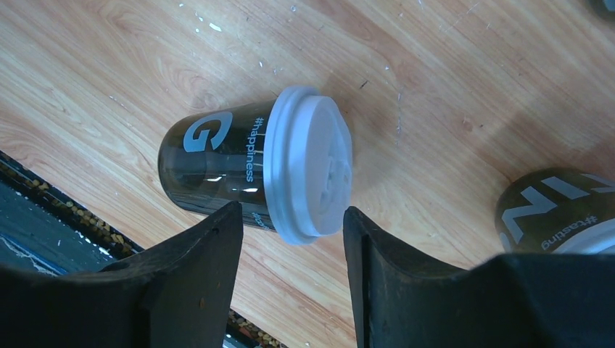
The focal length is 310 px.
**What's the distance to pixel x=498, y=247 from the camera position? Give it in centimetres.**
around 22.7 cm

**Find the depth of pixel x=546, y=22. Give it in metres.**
around 0.171 m

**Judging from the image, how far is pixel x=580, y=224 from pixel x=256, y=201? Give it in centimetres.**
around 14.3 cm

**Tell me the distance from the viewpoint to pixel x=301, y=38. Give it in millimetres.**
around 198 mm

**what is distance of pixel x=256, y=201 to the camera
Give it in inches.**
around 5.8 in

